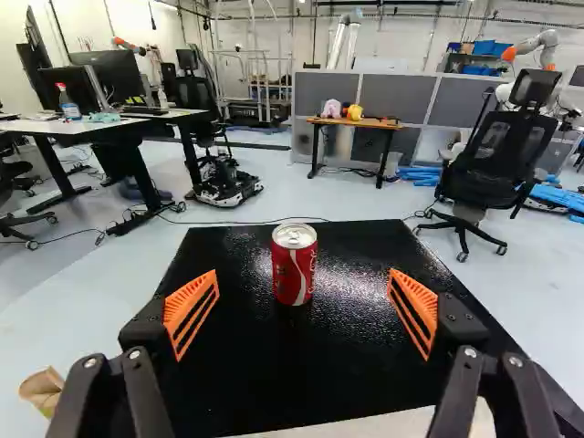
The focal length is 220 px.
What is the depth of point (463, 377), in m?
0.093
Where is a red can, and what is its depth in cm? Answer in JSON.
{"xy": [294, 265], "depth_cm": 25.1}
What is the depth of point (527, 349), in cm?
106.4
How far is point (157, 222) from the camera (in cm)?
187.3
